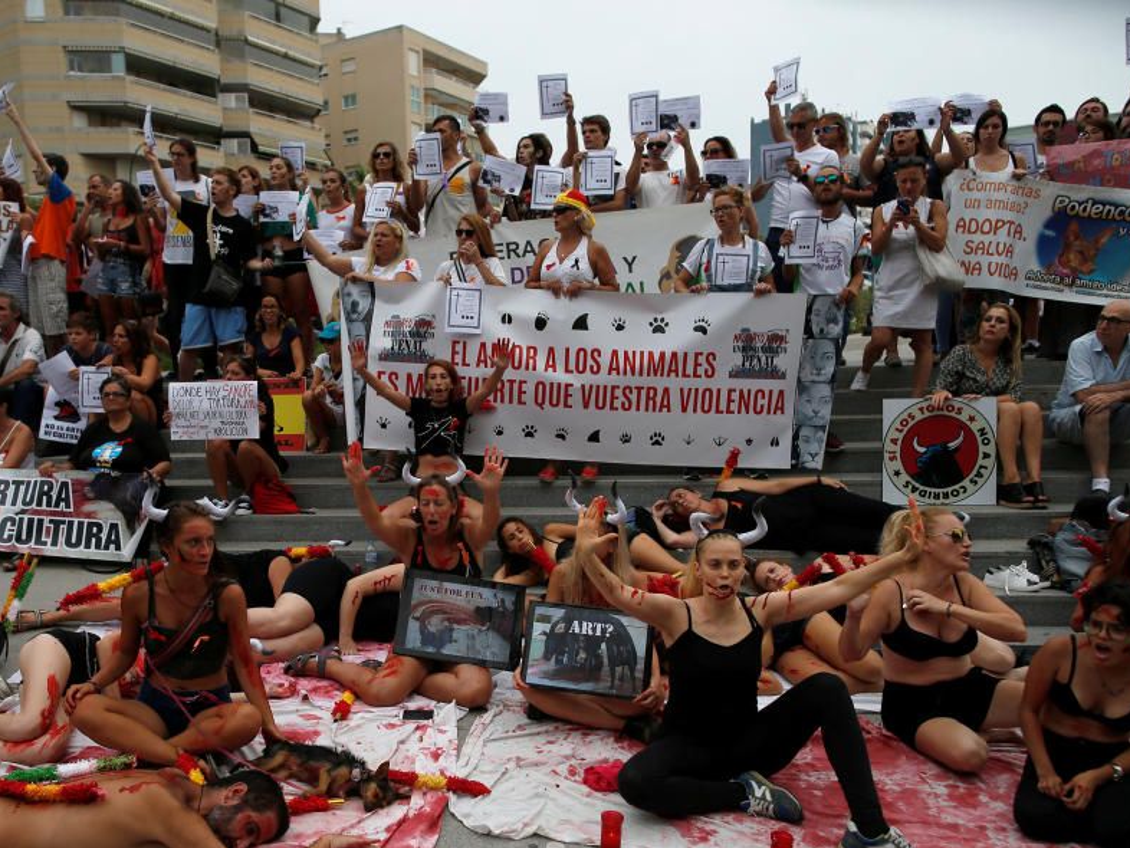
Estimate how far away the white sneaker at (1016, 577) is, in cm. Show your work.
Opposite edges: (983, 578), (1049, 584)
Physical size parallel to the image plane ≈ 38.8 cm
Apparent size = √((1049 - 983)² + (584 - 578)²) = 66 px
Focal length ≈ 1010 px
Depth = focal length × physical size / apparent size = 1010 × 38.8 / 66 = 593.8 cm
